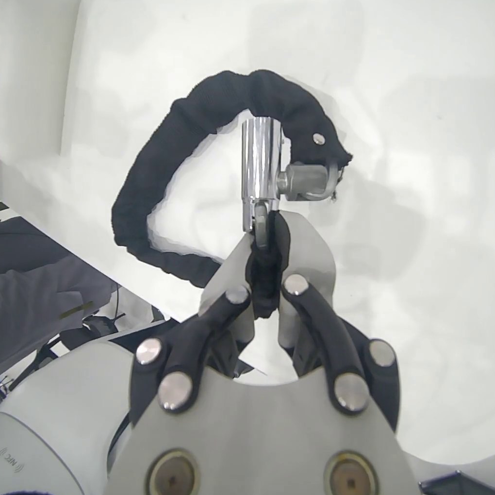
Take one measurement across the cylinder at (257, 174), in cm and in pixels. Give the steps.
Actual size ≈ 1.7 cm
Edge pixels: (242, 174), (278, 175)
Size in the image = √((278 - 242)² + (175 - 174)²) = 36 px
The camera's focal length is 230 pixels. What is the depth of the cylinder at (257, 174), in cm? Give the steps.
Distance = focal length × actual size / size in the image = 230 × 1.7 / 36 = 10.9 cm
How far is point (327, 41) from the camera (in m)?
0.133
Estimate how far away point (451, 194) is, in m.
0.145
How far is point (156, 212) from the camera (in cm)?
23.0
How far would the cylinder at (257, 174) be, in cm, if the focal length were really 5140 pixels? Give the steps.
Distance = focal length × actual size / size in the image = 5140 × 1.7 / 36 = 242.7 cm
